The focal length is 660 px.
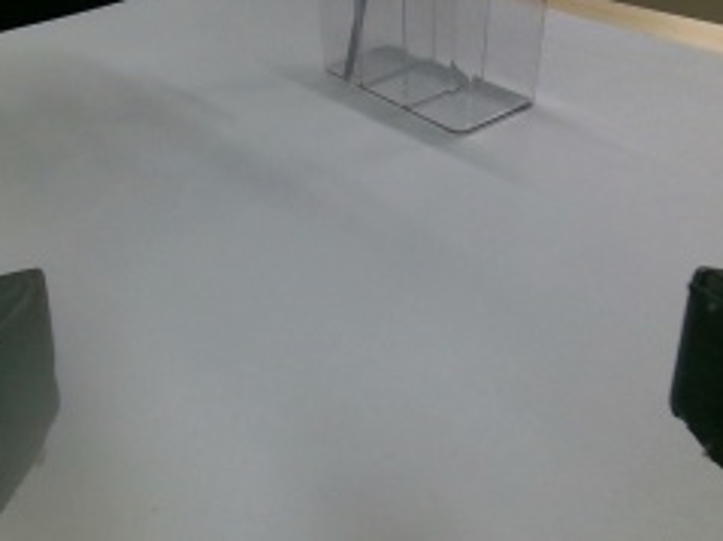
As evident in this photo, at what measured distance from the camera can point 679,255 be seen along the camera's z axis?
259 mm

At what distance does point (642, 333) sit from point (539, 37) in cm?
17.6

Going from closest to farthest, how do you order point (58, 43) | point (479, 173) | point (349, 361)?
point (349, 361), point (479, 173), point (58, 43)

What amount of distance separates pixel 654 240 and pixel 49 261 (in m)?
0.250

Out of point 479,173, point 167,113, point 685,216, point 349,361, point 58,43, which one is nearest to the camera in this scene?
point 349,361

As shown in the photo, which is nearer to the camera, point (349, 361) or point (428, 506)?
point (428, 506)

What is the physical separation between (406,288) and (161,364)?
0.308 feet

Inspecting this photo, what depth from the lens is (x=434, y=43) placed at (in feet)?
1.069

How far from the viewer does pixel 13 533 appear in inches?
6.99

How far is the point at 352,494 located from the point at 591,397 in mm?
79

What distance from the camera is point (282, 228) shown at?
0.286m

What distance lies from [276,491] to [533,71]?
0.848 ft

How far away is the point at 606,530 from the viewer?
0.175m

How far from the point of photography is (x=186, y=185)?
31.7 centimetres

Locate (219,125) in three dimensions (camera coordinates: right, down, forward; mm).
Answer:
(-82, -83, 368)

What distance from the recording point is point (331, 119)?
14.37 inches

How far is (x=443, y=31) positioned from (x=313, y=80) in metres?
0.116

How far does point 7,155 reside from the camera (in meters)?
0.355

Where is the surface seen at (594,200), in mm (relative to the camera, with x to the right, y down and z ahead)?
(99, -30, 291)

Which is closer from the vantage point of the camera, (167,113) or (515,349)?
(515,349)

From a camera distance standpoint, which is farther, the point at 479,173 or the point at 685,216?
the point at 479,173

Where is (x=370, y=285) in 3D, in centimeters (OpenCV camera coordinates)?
(0.3, 0.6, 25.3)

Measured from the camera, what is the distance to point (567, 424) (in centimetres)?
20.0
